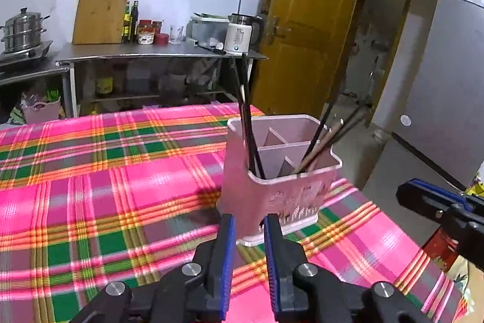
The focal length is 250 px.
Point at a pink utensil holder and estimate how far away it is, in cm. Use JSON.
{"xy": [280, 144], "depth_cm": 34.2}
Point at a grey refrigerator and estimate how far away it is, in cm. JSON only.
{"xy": [452, 153], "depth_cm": 84.3}
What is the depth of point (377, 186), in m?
1.223
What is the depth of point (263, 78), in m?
1.644
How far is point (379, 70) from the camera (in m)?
3.590
